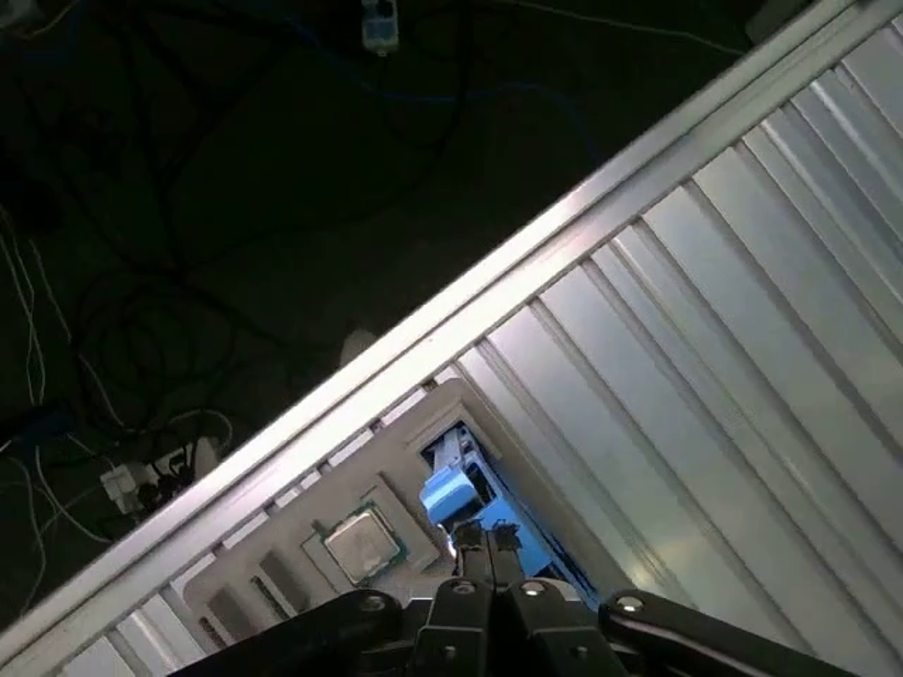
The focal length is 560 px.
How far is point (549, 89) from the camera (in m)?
1.167
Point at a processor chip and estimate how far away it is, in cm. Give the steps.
Location: (359, 543)
Edges: (344, 521), (378, 569)
Apparent span = sqrt((378 - 344)**2 + (569 - 521)**2) = 59 px
Actual span ~ 3.3 cm
Depth = focal length * actual span / apparent span = 560 * 3.3 / 59 = 31.3 cm
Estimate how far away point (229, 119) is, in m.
1.129
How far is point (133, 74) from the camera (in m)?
1.007
